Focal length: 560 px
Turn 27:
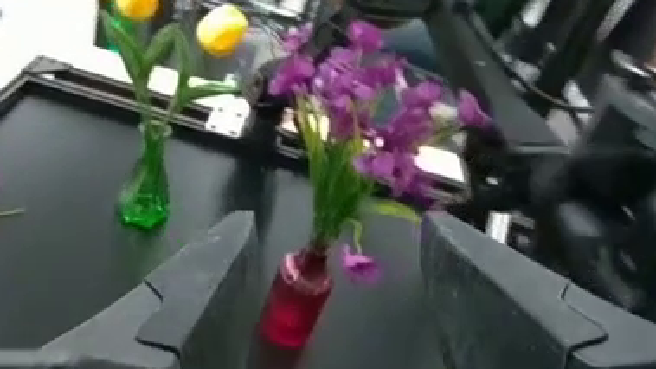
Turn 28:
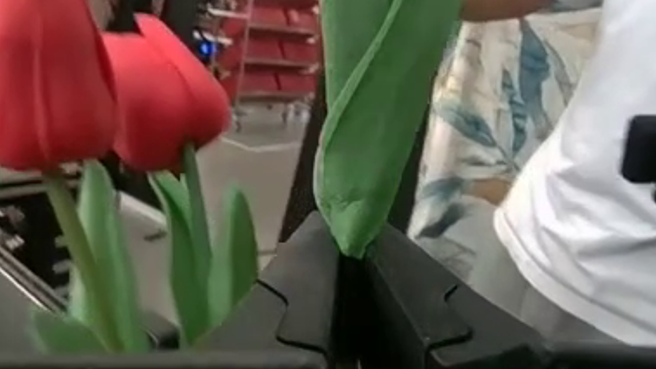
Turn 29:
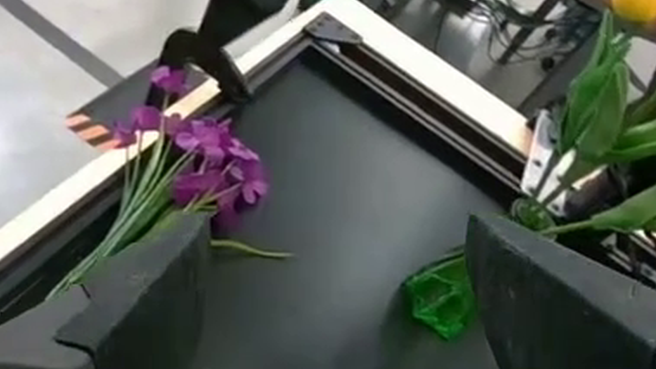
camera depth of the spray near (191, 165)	41.3 cm
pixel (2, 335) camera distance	6.1 cm
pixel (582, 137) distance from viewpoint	32.9 cm
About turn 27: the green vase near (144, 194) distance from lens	67.6 cm
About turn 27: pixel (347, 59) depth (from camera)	44.6 cm
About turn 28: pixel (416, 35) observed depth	8.8 cm
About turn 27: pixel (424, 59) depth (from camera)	228.6 cm
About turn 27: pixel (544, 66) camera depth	76.6 cm
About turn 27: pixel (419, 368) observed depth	65.2 cm
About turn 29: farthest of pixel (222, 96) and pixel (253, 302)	Pixel (222, 96)
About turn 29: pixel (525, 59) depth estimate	261.9 cm
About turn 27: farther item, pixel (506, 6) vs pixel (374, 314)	Pixel (506, 6)
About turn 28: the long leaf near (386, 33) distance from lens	8.7 cm
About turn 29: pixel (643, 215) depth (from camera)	33.8 cm
